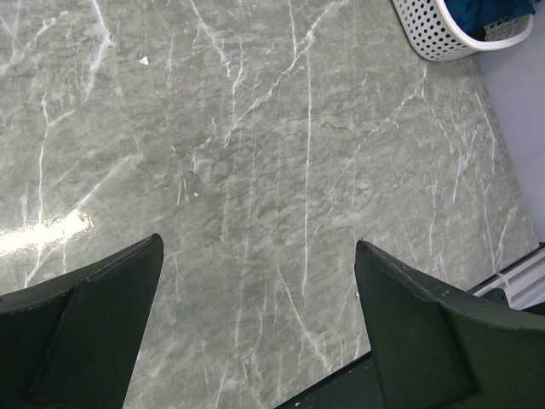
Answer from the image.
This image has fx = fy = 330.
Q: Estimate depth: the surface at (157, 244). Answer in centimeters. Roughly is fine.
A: 14
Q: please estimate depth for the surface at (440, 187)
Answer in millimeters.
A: 530
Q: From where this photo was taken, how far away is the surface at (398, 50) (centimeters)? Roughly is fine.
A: 54
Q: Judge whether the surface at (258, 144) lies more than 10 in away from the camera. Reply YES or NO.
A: YES
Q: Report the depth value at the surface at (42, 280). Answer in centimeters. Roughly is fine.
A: 30
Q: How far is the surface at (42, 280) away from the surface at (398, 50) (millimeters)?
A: 577
